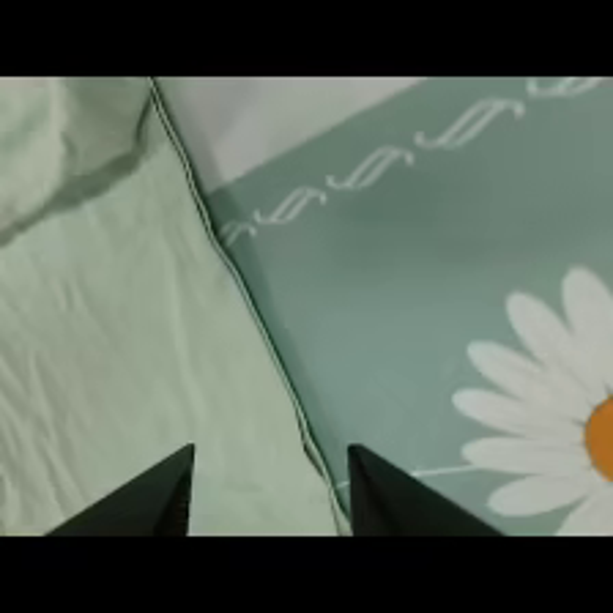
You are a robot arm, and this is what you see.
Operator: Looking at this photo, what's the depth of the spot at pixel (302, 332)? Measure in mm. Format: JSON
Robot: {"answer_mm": 257}
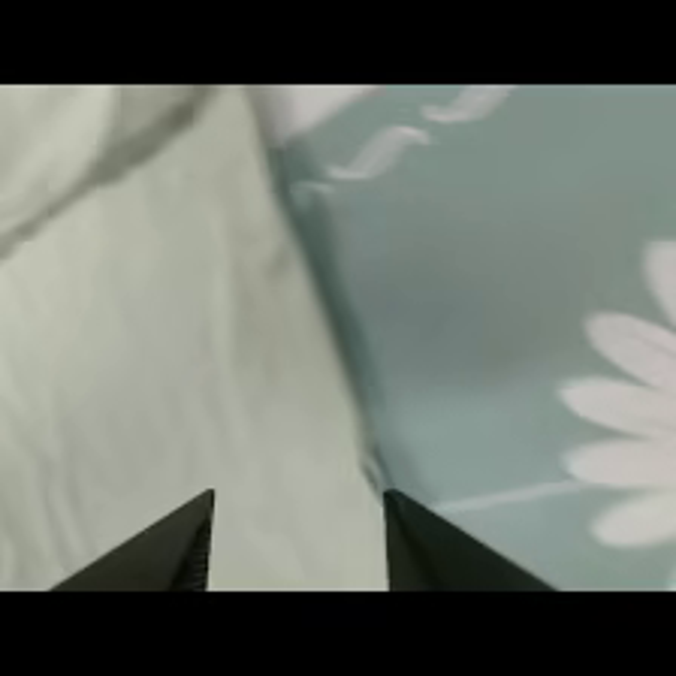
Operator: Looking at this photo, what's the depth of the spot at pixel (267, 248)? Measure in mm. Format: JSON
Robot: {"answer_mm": 246}
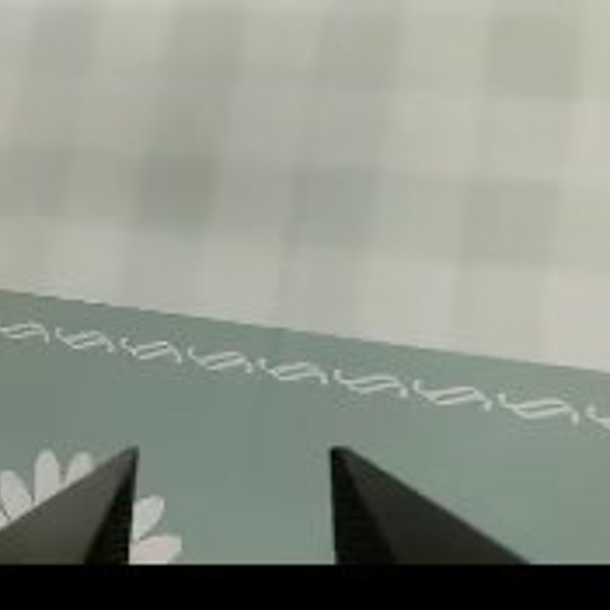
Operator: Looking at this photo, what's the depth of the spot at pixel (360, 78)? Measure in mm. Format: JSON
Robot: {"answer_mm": 385}
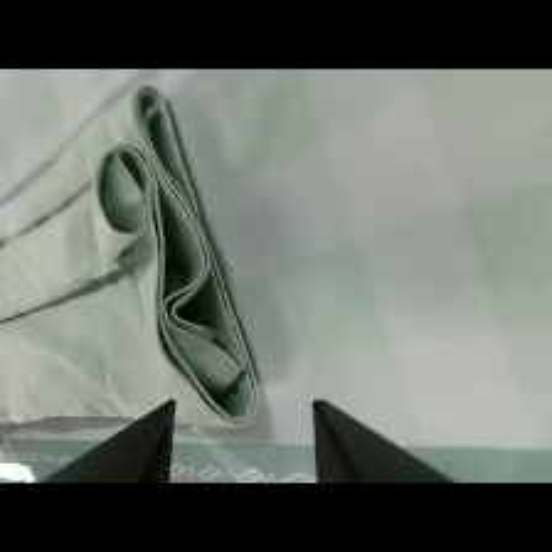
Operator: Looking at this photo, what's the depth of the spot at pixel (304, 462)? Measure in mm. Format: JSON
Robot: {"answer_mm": 263}
